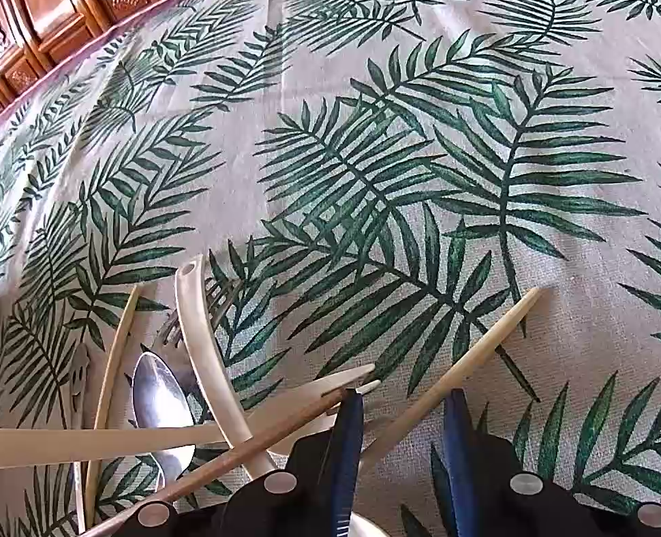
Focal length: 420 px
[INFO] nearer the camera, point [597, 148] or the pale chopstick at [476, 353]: the pale chopstick at [476, 353]
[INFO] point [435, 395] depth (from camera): 0.124 m
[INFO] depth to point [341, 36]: 0.249 m
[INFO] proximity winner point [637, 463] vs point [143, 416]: point [637, 463]
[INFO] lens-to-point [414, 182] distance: 0.168 m
